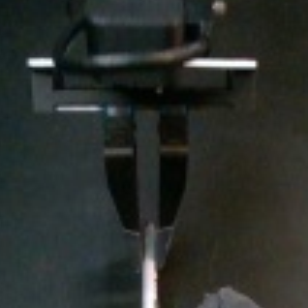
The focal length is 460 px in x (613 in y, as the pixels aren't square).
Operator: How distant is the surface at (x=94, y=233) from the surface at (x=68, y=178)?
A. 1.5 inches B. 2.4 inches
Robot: B.
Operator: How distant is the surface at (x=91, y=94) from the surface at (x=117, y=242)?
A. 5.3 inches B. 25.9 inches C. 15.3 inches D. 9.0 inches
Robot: A.
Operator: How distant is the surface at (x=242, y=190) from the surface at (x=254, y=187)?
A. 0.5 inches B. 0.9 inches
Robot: A.
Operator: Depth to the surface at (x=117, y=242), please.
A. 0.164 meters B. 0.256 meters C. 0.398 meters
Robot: C.
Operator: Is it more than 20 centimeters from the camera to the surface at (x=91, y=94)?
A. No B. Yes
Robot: B.
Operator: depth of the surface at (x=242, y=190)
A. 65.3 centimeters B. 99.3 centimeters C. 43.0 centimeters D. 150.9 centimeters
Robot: C.
